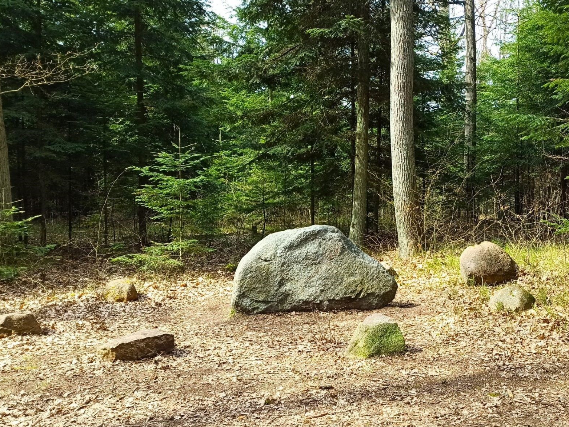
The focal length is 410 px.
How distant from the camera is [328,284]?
6639mm

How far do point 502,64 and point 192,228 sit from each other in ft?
44.1

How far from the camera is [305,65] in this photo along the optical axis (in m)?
11.6

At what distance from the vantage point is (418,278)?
328 inches

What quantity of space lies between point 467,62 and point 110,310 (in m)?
15.3

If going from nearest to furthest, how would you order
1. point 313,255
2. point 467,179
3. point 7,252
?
point 313,255
point 7,252
point 467,179

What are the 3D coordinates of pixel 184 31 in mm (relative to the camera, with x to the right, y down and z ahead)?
(-3437, -6277, 14176)

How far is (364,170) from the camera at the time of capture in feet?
37.8

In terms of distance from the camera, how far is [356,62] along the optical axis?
1185 centimetres

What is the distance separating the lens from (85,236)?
47.5ft

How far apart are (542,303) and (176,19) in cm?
1357

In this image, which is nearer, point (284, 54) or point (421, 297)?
point (421, 297)

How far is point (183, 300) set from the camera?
26.7ft

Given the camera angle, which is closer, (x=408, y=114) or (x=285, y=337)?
(x=285, y=337)

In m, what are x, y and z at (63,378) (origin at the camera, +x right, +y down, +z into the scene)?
(-2.43, 1.81, 4.51)

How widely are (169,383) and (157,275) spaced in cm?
570

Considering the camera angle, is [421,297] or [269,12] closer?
[421,297]

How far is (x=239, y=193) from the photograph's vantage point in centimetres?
1404

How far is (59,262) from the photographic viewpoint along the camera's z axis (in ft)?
37.4

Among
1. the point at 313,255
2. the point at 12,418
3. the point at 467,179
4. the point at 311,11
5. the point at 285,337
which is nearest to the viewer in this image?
the point at 12,418

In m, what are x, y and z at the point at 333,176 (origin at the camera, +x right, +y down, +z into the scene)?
(1.52, -1.15, 12.91)

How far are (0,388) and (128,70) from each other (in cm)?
1064

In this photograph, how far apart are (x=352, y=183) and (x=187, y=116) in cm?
607
